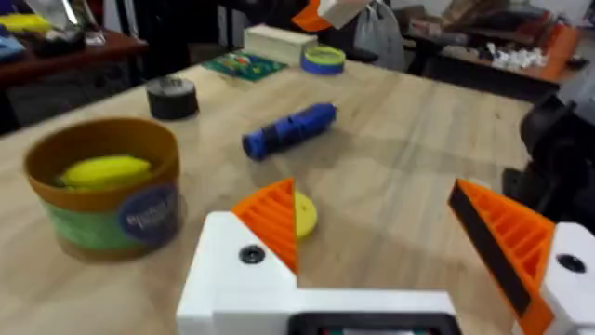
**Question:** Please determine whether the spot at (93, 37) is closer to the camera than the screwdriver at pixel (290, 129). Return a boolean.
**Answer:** False

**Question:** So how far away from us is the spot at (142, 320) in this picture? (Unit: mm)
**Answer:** 301 millimeters.

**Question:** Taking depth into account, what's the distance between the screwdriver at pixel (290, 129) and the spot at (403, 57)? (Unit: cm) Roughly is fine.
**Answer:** 132 centimeters.

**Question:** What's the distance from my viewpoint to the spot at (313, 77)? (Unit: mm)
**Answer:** 853 millimeters.

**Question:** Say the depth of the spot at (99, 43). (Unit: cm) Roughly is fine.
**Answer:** 125 centimeters.

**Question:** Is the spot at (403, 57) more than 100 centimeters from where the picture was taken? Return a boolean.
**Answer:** True

